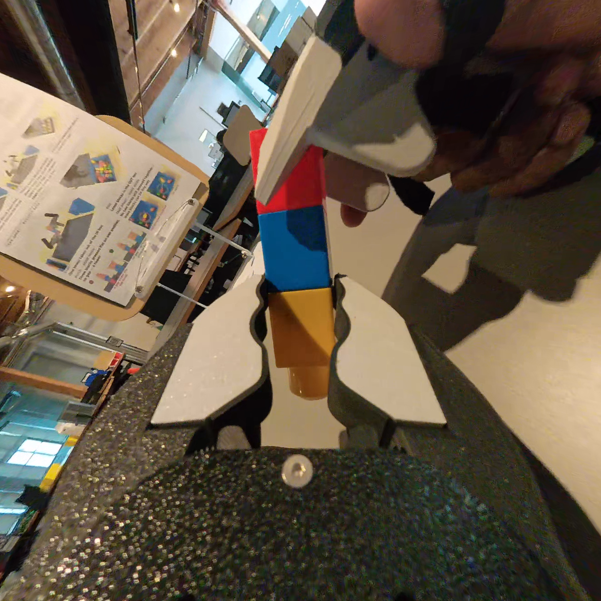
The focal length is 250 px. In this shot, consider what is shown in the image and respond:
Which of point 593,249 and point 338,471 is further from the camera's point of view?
point 593,249

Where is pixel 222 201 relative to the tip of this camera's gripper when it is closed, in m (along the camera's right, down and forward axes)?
(-0.724, -0.902, 2.184)

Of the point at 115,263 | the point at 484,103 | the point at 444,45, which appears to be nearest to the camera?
the point at 444,45

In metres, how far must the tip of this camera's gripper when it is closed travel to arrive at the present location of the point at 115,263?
0.464

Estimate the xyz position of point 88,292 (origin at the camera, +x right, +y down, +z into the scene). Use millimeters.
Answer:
(-379, -14, 450)

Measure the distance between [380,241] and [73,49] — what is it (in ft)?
15.284

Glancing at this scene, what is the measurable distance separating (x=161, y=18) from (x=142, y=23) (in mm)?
858

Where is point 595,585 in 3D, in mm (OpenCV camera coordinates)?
(90, 87, 77)

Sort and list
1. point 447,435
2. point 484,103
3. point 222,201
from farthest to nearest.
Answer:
point 222,201 > point 484,103 > point 447,435

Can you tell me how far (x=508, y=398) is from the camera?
0.370ft

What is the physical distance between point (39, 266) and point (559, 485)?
641 mm

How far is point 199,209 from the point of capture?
506mm

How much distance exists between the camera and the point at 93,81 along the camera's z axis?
3.258 meters

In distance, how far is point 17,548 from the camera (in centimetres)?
269.9

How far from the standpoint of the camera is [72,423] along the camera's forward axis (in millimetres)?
3188

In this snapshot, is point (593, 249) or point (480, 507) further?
point (593, 249)

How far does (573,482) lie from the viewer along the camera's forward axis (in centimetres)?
8.9

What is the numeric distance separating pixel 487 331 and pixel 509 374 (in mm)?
24

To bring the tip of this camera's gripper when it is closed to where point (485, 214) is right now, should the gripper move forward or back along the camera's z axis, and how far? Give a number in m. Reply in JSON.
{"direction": "forward", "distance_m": 0.021}

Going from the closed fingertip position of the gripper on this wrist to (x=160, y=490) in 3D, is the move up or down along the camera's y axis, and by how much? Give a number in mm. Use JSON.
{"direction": "down", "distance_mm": 45}

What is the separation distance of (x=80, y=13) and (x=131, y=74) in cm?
294.7

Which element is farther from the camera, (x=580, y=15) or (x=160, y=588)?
(x=580, y=15)

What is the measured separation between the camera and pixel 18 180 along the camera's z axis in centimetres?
43.0

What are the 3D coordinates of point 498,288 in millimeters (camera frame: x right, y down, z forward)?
(109, -7, 138)

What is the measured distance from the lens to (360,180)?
150 millimetres

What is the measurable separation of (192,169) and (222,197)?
2.011 meters

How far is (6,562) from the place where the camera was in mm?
2796
